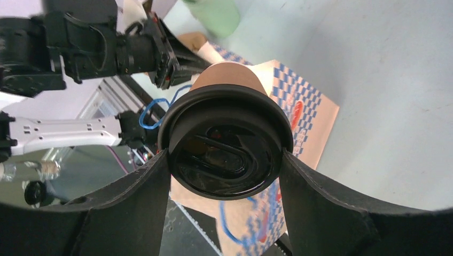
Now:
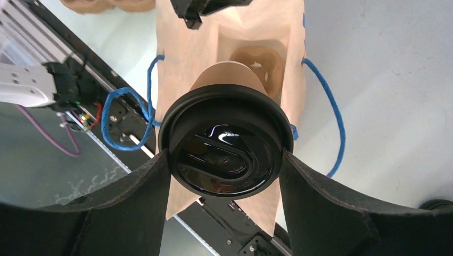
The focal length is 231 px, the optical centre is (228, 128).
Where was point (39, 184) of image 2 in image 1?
hidden
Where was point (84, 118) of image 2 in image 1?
[146, 155]
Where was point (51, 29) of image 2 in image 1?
[131, 90]
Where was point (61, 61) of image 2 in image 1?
[135, 111]
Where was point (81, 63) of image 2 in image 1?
[149, 113]
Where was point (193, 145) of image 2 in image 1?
moved
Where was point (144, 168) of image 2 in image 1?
on the gripper
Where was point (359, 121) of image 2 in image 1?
[391, 157]
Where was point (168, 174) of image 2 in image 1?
on the gripper
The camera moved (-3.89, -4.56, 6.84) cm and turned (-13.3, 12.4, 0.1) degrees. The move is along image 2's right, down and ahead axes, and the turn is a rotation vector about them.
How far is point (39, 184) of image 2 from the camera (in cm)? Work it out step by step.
In image 1: hidden, so can't triangulate
Depth by eye: about 59.8 cm
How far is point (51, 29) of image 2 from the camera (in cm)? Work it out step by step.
In image 1: (131, 90)
Lens distortion: small
Without the rotation = (131, 90) rotated by (13.3, -12.4, -0.1) degrees = (54, 22)
Disparity in y = 22 - 29 = -7 px, too small to triangulate
Depth by eye: about 55.8 cm
